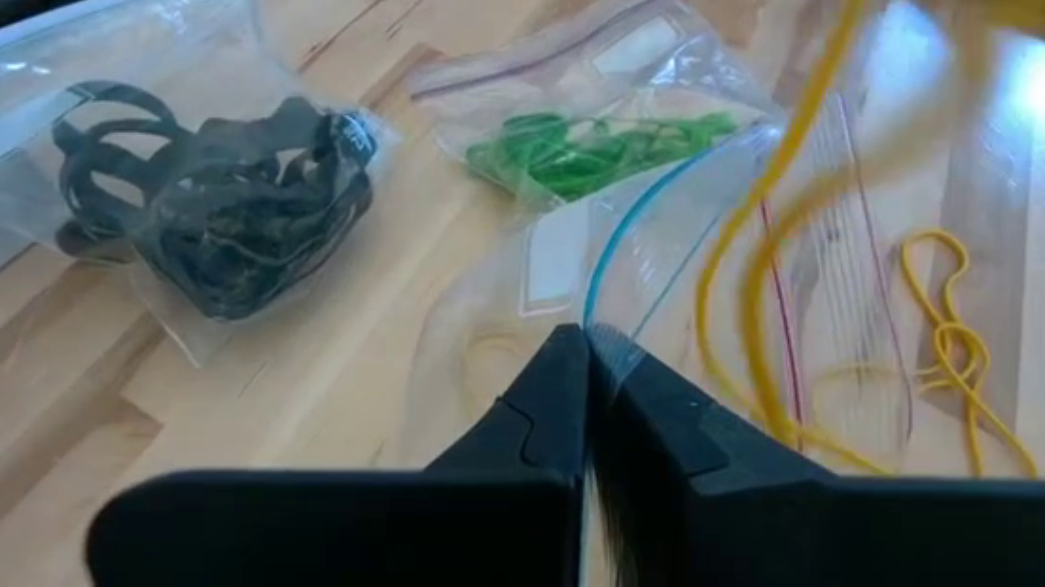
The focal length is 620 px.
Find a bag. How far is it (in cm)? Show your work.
Location: (125, 131)
Opposite edges: (29, 19), (290, 296)
Apparent size = sqrt((290 - 29)**2 + (296 - 19)**2) = 381 px
Actual size ~ 15.0 cm
Depth = focal length * actual size / apparent size = 620 * 15.0 / 381 = 24.4 cm
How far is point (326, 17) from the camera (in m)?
0.374
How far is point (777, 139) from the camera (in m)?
0.346
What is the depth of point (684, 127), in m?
0.334
